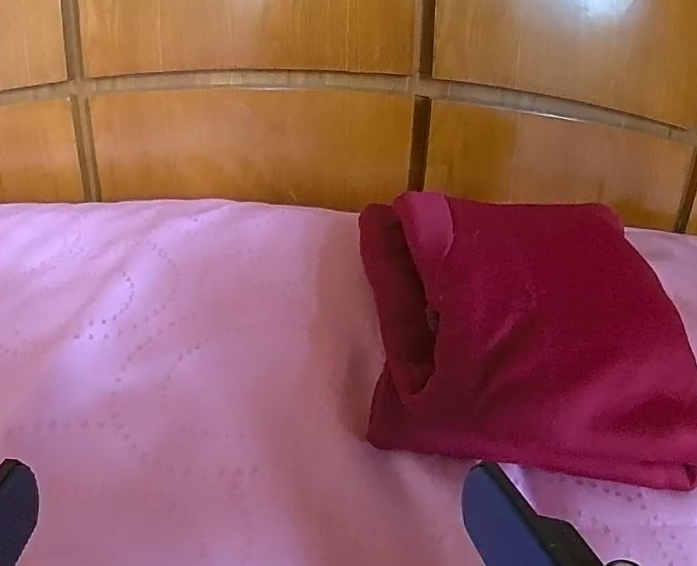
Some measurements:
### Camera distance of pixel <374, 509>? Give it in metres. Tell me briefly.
The z-distance from the camera to pixel <374, 509> is 0.251 metres.

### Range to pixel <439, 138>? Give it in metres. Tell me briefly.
Pixel <439, 138> has a depth from the camera of 0.593 metres.

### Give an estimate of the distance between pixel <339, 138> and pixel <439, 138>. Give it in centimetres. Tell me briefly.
Measured in 3D, the distance from pixel <339, 138> to pixel <439, 138> is 11.5 centimetres.

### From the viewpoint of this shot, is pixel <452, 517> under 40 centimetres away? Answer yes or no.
yes

